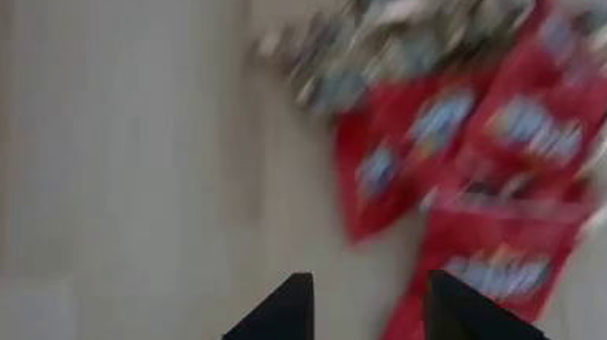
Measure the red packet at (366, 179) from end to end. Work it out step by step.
True span ≈ 6.0 cm
Endpoints: (341, 117), (386, 226)
Span in the image = √((386 − 341)² + (226 − 117)²) = 118 px
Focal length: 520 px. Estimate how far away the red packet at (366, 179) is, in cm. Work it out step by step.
Depth = focal length × true span / span in the image = 520 × 6.0 / 118 = 26.4 cm
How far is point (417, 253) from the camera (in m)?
0.277
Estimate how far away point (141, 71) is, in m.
0.271
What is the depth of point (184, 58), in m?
0.276
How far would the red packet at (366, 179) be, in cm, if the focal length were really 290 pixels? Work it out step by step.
Depth = focal length × true span / span in the image = 290 × 6.0 / 118 = 14.7 cm
